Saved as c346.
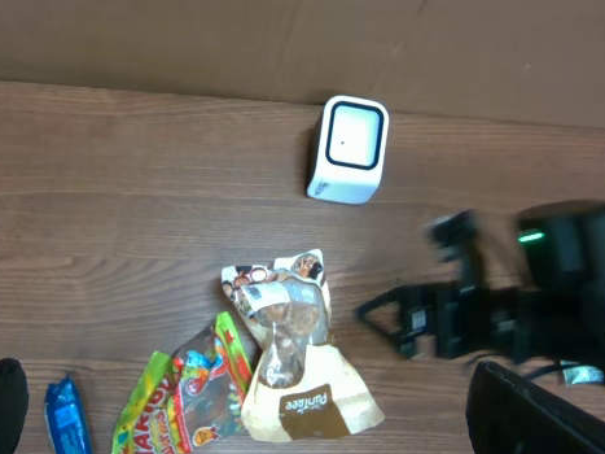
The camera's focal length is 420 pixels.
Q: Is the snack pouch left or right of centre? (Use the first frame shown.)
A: Left.
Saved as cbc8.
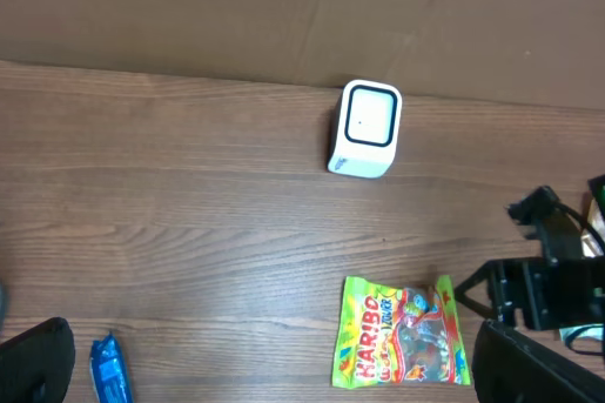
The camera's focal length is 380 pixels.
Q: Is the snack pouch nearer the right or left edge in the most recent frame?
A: Right.
